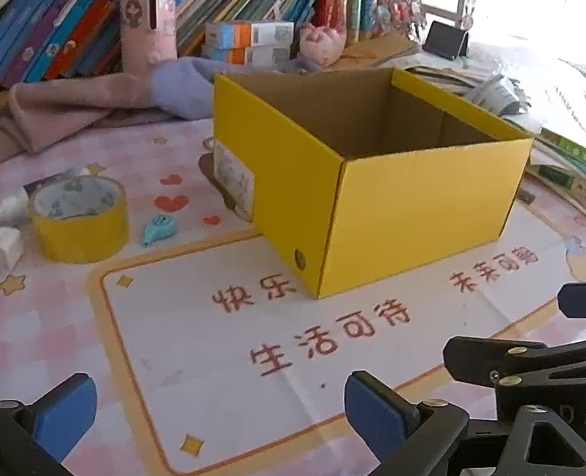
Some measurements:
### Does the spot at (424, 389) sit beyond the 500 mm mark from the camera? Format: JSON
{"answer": false}

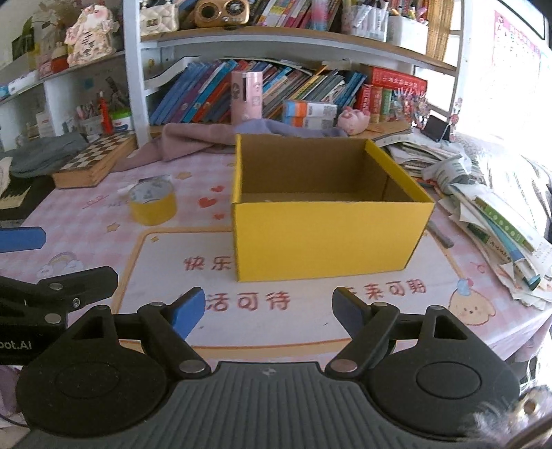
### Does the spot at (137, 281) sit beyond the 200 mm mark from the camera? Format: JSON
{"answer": true}

